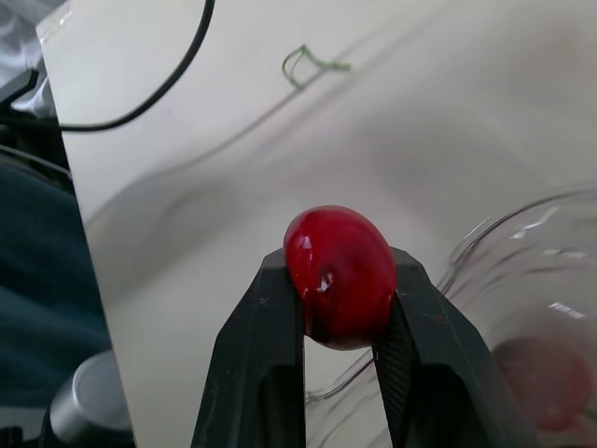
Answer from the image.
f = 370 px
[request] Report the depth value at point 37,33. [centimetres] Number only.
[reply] 50.0
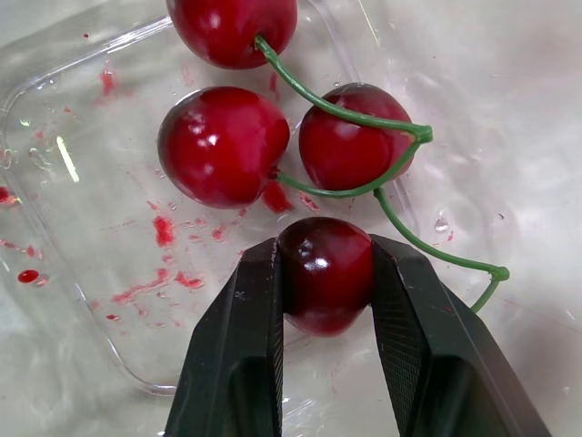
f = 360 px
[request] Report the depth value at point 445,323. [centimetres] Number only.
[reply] 6.3
